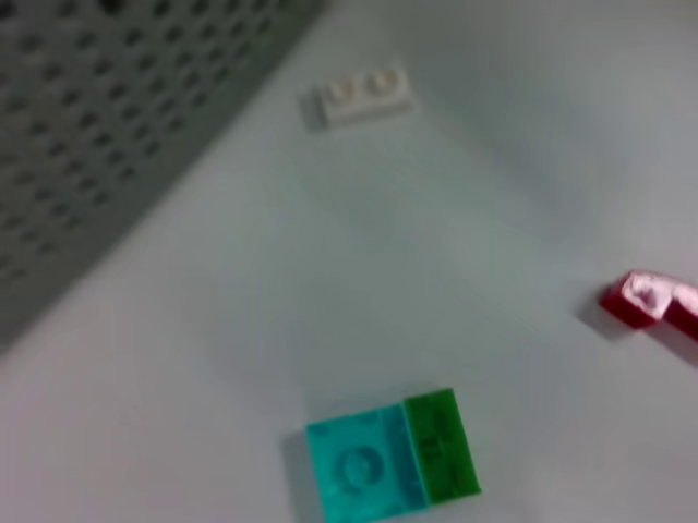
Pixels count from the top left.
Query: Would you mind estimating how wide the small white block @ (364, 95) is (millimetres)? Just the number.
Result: 17
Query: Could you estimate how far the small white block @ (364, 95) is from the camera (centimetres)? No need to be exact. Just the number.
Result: 23
